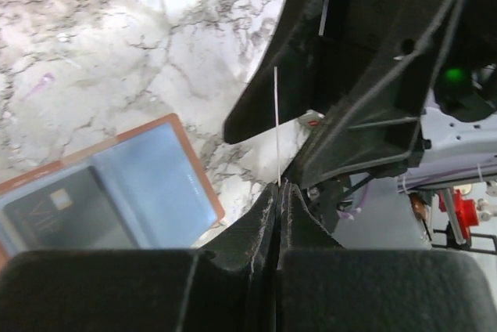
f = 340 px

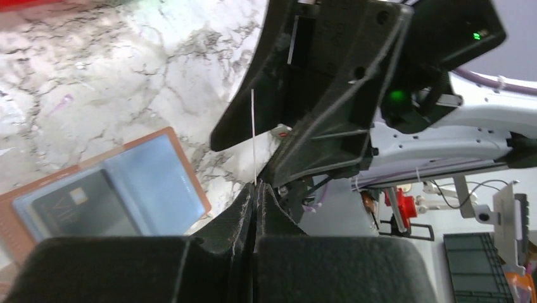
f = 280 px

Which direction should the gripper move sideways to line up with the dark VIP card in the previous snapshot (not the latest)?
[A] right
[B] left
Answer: [B]
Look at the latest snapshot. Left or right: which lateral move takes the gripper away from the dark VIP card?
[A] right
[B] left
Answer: [A]
